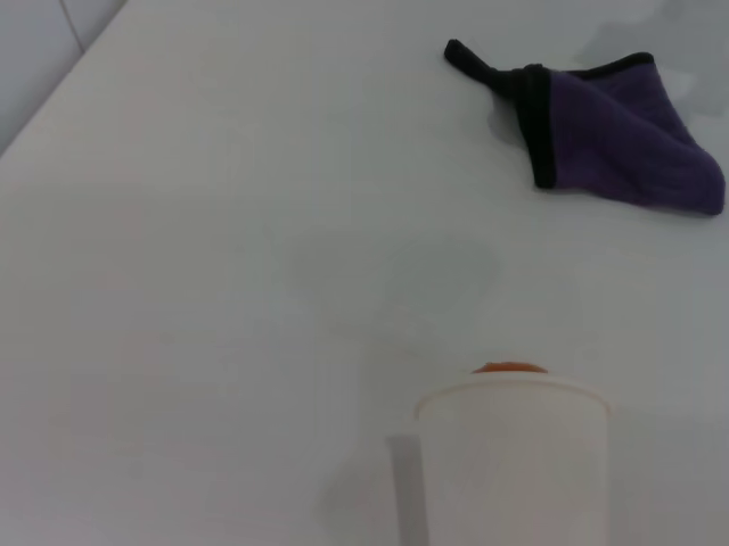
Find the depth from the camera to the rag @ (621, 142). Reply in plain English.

About 0.371m from the camera.

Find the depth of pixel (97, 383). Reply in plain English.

About 0.326m from the camera.

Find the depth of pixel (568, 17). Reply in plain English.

About 0.482m from the camera.

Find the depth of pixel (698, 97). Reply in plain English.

About 0.424m from the camera.

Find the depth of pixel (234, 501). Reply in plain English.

About 0.287m from the camera.

